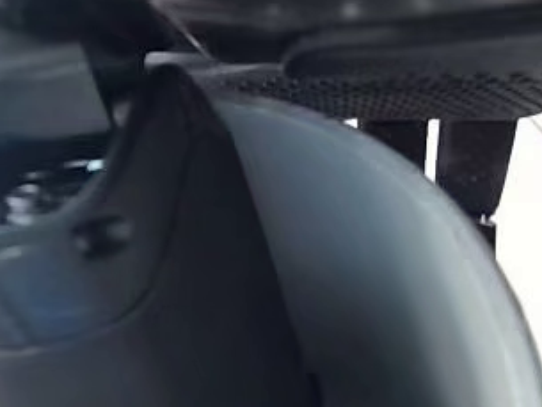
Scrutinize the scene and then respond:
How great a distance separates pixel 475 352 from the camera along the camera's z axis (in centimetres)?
5.7

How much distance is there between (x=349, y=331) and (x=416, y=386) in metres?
0.015

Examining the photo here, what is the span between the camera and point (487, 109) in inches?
3.10

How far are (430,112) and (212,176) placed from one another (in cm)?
3.8

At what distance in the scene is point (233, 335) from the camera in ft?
0.204

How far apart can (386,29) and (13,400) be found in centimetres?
5.3

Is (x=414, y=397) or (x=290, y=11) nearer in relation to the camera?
(x=290, y=11)

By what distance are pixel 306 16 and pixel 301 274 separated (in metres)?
0.047

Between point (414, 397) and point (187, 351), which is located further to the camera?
point (414, 397)

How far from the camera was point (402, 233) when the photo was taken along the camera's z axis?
0.066m

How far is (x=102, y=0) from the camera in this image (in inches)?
2.05

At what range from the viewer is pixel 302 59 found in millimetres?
58

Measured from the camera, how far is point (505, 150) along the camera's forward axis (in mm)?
105

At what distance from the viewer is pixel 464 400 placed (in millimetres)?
64

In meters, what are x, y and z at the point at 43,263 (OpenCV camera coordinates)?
(-0.019, 0.005, 0.049)

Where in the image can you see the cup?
[477,365]

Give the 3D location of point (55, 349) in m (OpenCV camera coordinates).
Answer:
(-0.020, 0.014, 0.052)
